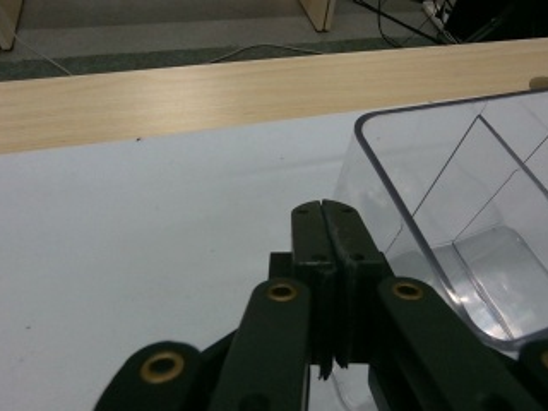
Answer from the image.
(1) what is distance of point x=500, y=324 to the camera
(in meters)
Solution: 0.173 m
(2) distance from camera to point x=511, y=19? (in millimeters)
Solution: 1136 mm
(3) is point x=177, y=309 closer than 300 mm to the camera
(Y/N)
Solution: Y
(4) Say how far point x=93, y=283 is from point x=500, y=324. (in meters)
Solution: 0.191 m
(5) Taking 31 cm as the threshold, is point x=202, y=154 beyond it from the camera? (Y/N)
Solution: N
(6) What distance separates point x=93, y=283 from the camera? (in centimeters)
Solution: 16.9 cm
